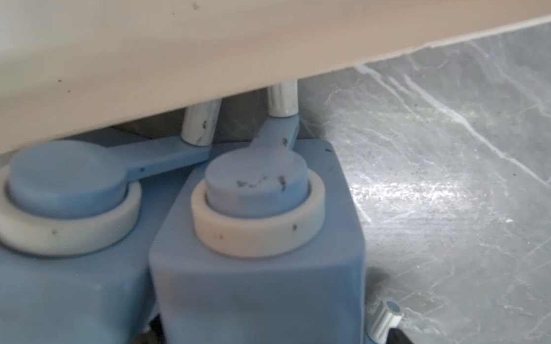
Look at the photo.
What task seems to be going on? The camera seems to be moving in close to the pump bottles, perhaps to handle or press one, but the exact task isn't clear.
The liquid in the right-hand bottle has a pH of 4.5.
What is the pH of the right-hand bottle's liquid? Its pH is 4.5.
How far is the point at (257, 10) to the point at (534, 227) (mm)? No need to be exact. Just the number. 159
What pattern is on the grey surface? It has white, marble-like veins.
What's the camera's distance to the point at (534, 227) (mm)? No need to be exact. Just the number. 157
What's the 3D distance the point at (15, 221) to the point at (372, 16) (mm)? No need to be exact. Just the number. 122
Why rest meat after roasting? To help it keep its juices
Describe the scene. Two blue pump bottles with white collars stand side by side, seen close up. A pale edge crosses the top of the view, and a shiny grey marble-look surface fills the right side. A small white cylinder with a blue-grey end shows near the bottom.
